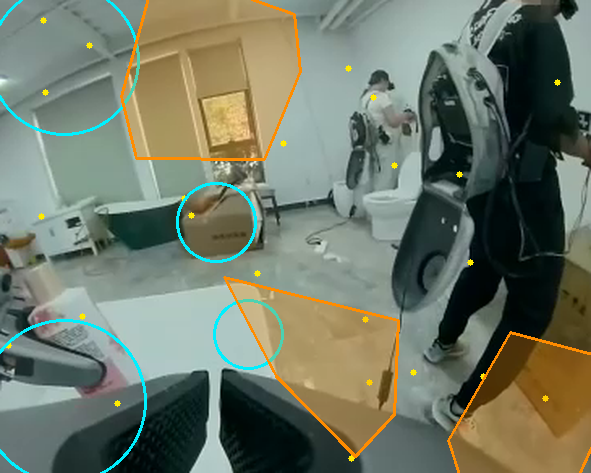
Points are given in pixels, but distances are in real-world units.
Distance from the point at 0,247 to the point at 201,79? Roughly 4.21 m.
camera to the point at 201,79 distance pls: Roughly 2.90 m.
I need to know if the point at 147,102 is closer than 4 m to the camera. Yes.
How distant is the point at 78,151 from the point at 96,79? Roughly 1.08 m.
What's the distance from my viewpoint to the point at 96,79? Roughly 2.30 m.
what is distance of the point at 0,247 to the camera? Roughly 2.07 m.
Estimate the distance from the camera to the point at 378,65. Roughly 2.93 m.
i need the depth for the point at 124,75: Roughly 2.44 m.
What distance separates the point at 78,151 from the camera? Roughly 2.52 m.
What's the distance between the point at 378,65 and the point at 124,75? Roughly 3.38 m.
